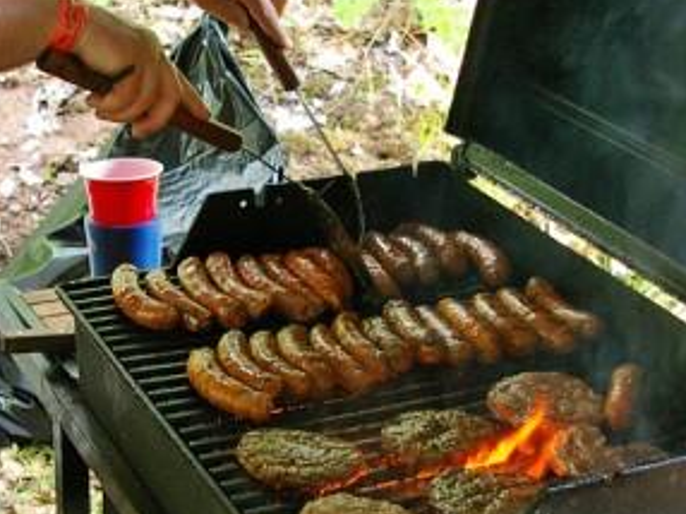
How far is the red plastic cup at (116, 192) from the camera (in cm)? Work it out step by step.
Edge pixels: (83, 190), (159, 190)
Physical span ≈ 15.9 cm
Apparent span = 159 - 83 = 76 px
Focal length ≈ 1340 px
Distance = focal length × physical span / apparent span = 1340 × 15.9 / 76 = 280.3 cm
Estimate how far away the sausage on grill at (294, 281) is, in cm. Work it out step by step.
Edge pixels: (294, 250), (294, 322)
Physical span ≈ 12.7 cm
Apparent span = 322 - 250 = 72 px
Distance = focal length × physical span / apparent span = 1340 × 12.7 / 72 = 236.4 cm
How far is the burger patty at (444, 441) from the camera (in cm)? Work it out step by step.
Edge pixels: (378, 447), (495, 426)
Physical span ≈ 17.8 cm
Apparent span = √((495 - 378)² + (447 - 426)²) = 119 px
Distance = focal length × physical span / apparent span = 1340 × 17.8 / 119 = 200.4 cm
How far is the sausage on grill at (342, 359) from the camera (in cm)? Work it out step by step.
Edge pixels: (348, 323), (348, 394)
Physical span ≈ 11.6 cm
Apparent span = 394 - 323 = 71 px
Distance = focal length × physical span / apparent span = 1340 × 11.6 / 71 = 218.9 cm
